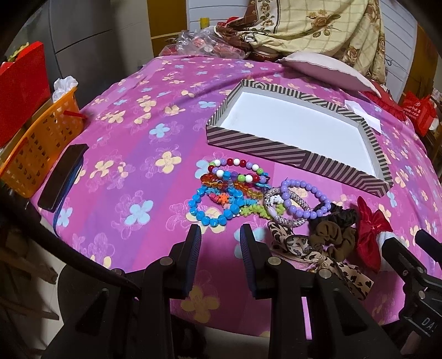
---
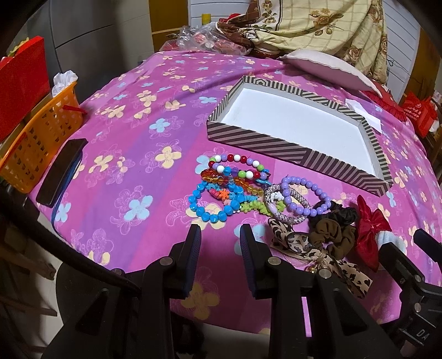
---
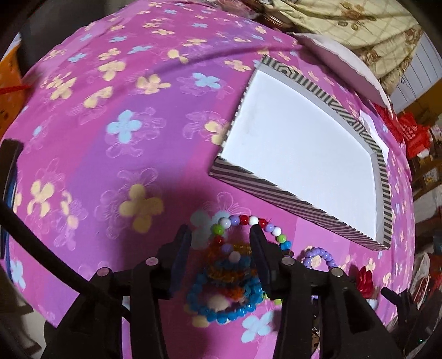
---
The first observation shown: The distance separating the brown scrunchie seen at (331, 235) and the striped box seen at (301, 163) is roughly 0.115 m.
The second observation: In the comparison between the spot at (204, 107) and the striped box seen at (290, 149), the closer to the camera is the striped box seen at (290, 149).
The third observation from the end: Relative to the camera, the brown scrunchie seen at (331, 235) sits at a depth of 0.150 m.
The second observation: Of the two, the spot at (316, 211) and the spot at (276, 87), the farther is the spot at (276, 87).
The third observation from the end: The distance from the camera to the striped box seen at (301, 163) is 0.226 m.
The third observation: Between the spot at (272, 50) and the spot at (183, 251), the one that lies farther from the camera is the spot at (272, 50).
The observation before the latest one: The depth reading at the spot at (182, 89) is 0.347 m.
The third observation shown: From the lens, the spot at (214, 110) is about 0.186 m away.
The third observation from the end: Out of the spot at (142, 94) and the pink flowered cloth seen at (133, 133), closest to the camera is the pink flowered cloth seen at (133, 133).
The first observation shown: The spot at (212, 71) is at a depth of 0.503 m.
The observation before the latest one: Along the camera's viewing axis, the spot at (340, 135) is 0.289 m out.
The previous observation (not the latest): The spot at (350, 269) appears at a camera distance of 0.122 m.
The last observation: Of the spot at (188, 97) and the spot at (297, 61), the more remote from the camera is the spot at (297, 61).
